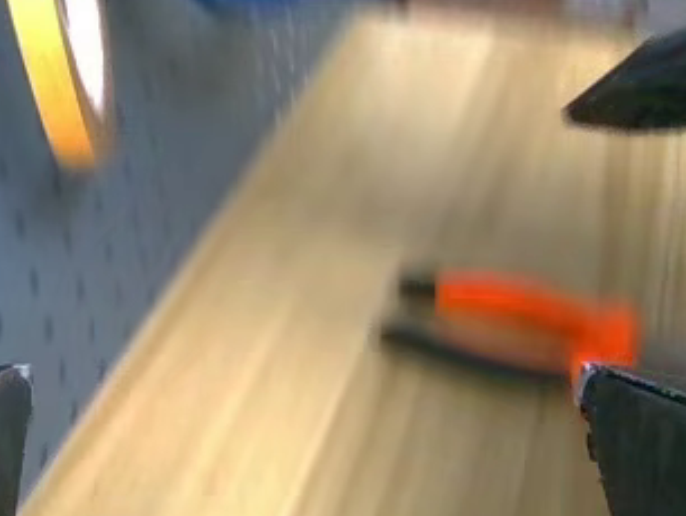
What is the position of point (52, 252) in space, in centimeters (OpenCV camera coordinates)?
(-10.5, -0.2, 31.3)

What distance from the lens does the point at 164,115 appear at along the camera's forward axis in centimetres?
37.8

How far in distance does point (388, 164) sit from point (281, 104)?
0.078 meters

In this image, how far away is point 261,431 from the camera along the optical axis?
348 millimetres

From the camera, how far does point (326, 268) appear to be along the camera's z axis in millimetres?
419

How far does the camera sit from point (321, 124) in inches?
20.09

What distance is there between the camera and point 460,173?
0.475 meters

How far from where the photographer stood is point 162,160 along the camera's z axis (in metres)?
0.383

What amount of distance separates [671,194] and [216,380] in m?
0.249

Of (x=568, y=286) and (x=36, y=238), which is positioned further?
(x=568, y=286)

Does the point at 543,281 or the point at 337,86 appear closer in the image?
the point at 543,281

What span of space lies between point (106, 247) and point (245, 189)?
5.05 inches

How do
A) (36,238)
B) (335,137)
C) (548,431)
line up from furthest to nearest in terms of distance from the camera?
(335,137) > (548,431) > (36,238)

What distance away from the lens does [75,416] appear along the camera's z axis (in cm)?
34.5

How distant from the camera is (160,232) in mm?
393

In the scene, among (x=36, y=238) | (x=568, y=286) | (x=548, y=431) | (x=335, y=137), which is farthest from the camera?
(x=335, y=137)

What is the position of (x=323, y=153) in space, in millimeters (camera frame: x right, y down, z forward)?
(-12, -56, 490)

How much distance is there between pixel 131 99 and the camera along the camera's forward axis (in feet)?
1.140

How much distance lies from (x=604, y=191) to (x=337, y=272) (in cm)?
14.6

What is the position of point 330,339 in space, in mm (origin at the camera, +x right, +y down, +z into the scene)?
(-6, 36, 386)

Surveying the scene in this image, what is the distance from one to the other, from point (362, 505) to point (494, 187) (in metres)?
0.203

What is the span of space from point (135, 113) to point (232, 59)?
0.097m
